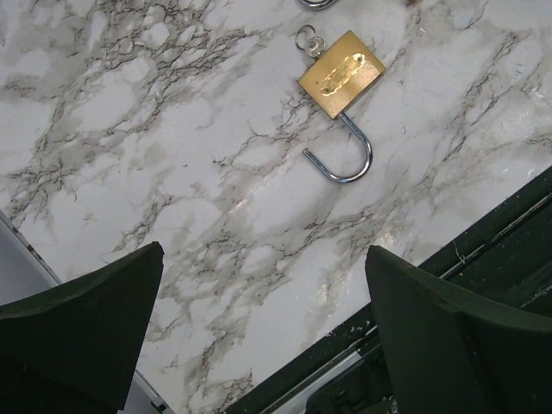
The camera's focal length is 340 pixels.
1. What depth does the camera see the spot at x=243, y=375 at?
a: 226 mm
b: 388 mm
b
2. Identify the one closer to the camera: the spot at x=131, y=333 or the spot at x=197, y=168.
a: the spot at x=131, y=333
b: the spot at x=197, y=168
a
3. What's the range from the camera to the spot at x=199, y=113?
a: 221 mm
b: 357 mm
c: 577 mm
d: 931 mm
b
